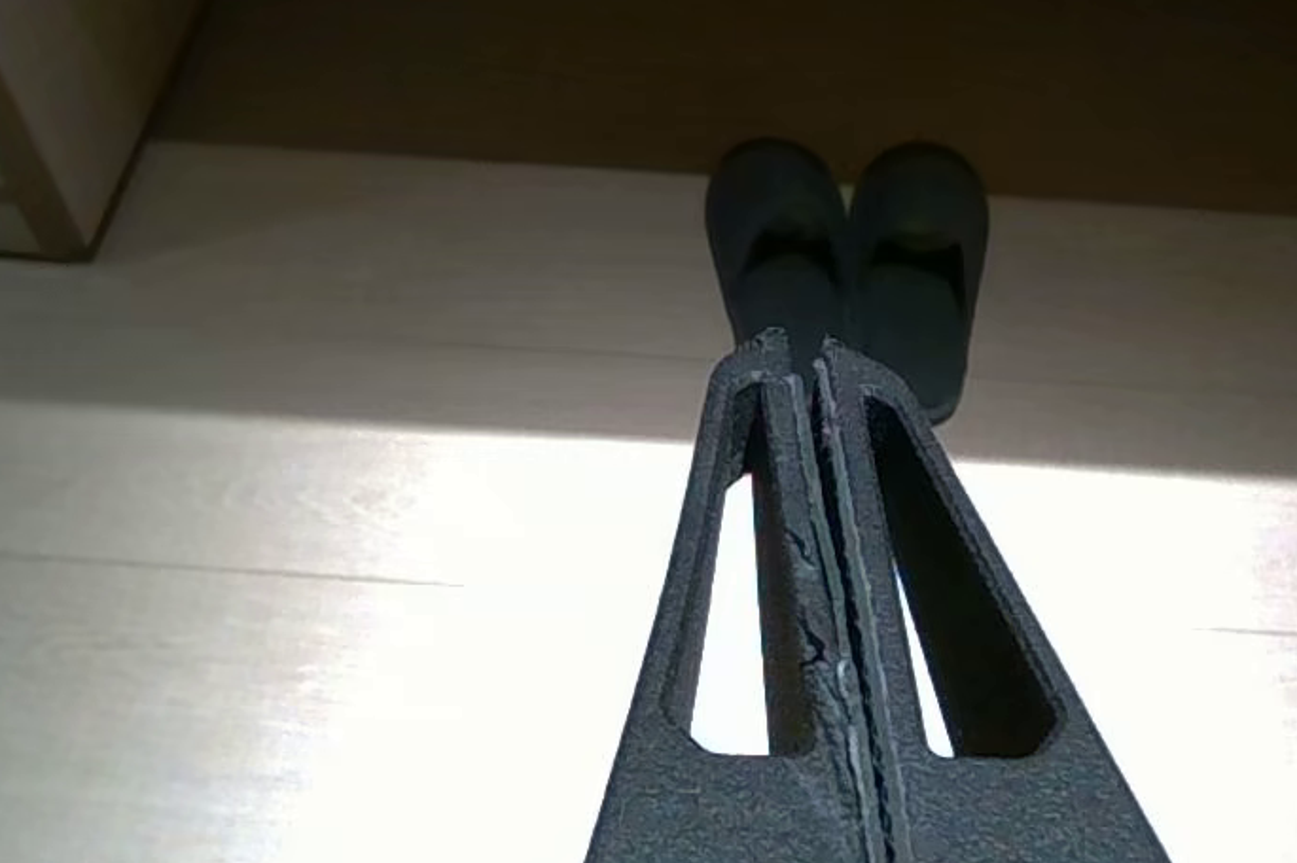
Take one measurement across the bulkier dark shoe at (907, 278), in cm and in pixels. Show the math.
True span ≈ 10.2 cm
Opposite edges: (845, 270), (978, 289)
Span in the image = √((978 − 845)² + (289 − 270)²) = 134 px
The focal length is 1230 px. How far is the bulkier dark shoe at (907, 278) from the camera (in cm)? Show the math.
Depth = focal length × true span ÷ span in the image = 1230 × 10.2 ÷ 134 = 93.6 cm
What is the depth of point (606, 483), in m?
0.838
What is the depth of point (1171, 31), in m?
1.146
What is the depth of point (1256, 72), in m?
1.119
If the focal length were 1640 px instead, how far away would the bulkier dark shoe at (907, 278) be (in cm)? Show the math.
Depth = focal length × true span ÷ span in the image = 1640 × 10.2 ÷ 134 = 124.8 cm
